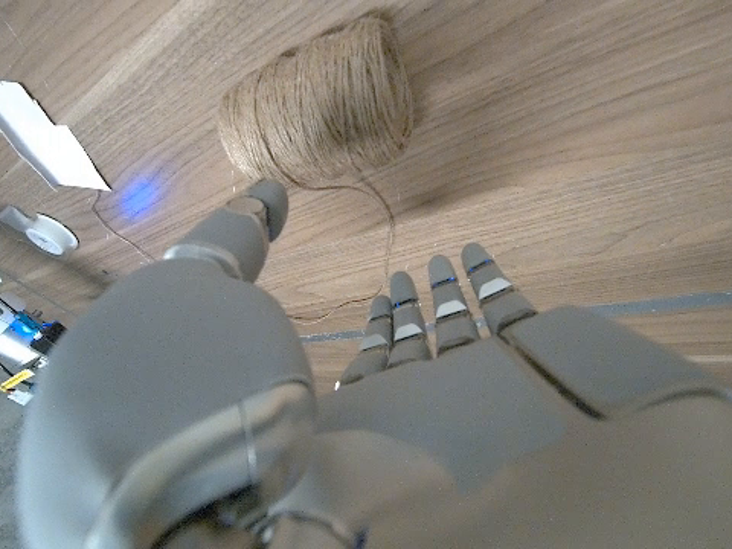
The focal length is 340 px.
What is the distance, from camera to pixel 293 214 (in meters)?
0.33

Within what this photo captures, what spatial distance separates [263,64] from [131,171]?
0.19 metres

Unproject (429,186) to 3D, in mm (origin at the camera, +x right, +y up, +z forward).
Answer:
(50, 64, 273)

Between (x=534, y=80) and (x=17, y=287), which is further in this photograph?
(x=17, y=287)

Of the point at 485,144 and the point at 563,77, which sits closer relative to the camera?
the point at 563,77

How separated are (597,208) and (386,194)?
15.7 centimetres

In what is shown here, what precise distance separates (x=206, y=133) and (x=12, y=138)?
0.744 feet

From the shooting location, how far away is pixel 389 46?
18.5 centimetres

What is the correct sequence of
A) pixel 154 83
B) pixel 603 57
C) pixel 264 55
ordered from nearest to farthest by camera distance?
pixel 603 57 → pixel 264 55 → pixel 154 83

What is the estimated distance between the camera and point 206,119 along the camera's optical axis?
269 millimetres

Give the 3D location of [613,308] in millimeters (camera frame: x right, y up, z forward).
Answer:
(235, -30, 332)

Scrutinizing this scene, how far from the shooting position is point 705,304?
12.00 inches

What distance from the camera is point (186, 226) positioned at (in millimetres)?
373

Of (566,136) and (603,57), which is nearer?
(603,57)

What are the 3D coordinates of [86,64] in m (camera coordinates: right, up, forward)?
(-0.215, 0.148, 0.255)

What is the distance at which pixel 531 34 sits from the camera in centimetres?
19.1

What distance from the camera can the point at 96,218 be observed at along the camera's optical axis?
39.8cm

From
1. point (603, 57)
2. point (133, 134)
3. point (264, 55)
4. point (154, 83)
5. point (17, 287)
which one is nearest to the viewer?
point (603, 57)

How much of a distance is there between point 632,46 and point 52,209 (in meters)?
0.57

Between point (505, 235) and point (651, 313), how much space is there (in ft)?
0.54

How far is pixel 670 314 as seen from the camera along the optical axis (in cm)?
32.3

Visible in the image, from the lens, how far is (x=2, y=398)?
70.8 centimetres

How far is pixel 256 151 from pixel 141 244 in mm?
316
